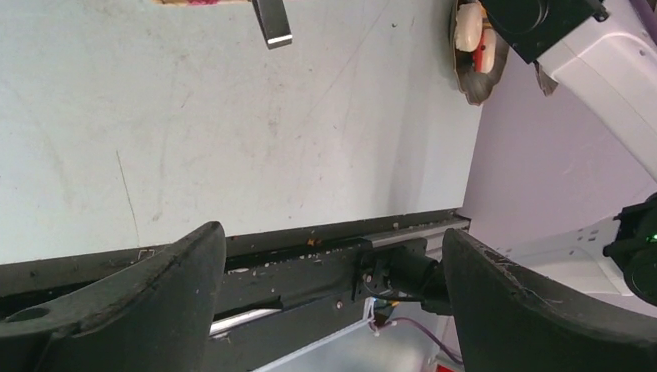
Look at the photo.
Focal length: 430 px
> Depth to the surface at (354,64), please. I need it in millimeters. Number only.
489
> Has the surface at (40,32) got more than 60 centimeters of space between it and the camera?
no
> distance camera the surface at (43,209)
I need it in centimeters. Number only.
27.6
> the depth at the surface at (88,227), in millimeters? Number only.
300
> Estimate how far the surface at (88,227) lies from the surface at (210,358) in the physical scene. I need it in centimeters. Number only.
18.1
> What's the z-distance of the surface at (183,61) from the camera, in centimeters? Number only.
32.7
